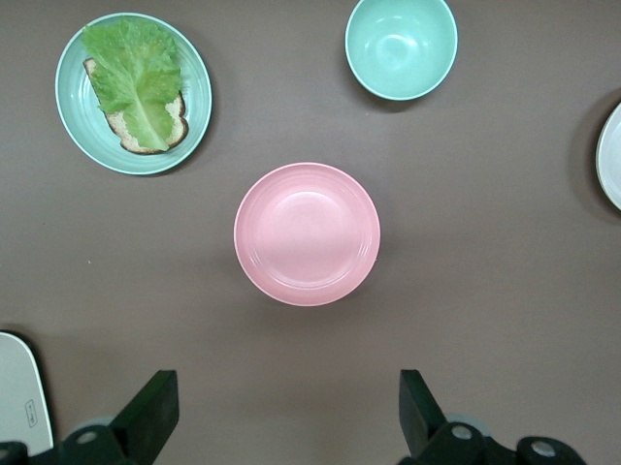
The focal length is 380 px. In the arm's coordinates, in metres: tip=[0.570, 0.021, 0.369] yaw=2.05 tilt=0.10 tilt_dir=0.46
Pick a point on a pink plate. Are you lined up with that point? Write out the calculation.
Pink plate: pixel (307, 223)
Spot straight below the gripper: (306, 232)
Error right in the image ≈ 0.002 m
Error up in the image ≈ 0.012 m
Image right, in the arm's axes = (cos(yaw), sin(yaw)) = (cos(2.05), sin(2.05)) = (-0.461, 0.887)
Image up, in the arm's axes = (-sin(yaw), cos(yaw)) = (-0.887, -0.461)
Move = error right * image right + error up * image up = 0.002 * (-0.461, 0.887) + 0.012 * (-0.887, -0.461) = (-0.012, -0.004) m
New position = tip + move = (0.570, 0.021) + (-0.012, -0.004) = (0.558, 0.017) m
Distance to move = sqrt((-0.012)^2 + (-0.004)^2) = 0.013 m
Lined up (within 0.02 m)? 0.013 < 0.02, so yes
